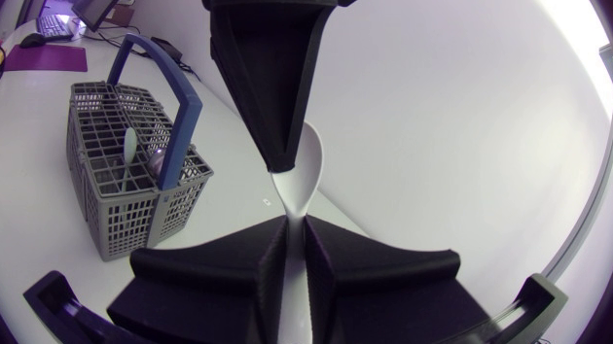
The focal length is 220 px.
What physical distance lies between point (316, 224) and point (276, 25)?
86 millimetres

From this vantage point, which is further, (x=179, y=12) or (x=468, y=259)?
(x=179, y=12)

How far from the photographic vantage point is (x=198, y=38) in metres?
0.855

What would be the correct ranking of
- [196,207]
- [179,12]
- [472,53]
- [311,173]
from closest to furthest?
[311,173] → [196,207] → [472,53] → [179,12]

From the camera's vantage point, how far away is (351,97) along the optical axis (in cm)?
65.4

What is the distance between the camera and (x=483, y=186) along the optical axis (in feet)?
1.757

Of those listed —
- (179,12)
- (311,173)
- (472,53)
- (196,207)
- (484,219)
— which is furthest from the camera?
(179,12)

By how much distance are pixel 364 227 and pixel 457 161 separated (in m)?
0.371

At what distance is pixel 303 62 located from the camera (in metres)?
0.088

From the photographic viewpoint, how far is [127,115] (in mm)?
202

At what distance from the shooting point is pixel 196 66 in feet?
2.880

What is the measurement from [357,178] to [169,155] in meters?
0.595

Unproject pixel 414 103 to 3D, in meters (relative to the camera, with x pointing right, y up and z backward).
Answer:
(0.325, 0.202, -0.586)

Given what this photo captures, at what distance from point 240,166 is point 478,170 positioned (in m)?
0.701

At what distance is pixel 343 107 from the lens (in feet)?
2.195

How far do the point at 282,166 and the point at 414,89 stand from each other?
0.628m

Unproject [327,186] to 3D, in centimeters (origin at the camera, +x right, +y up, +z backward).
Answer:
(6.9, -4.7, -72.9)

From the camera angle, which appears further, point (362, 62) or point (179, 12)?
point (179, 12)

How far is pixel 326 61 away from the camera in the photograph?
2.173 feet

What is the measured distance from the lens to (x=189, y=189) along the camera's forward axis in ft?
0.732

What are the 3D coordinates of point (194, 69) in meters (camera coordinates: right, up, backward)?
(-0.541, 0.493, -0.886)

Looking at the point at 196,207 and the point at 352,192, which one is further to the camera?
the point at 352,192

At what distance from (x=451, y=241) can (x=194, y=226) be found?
73.3 centimetres
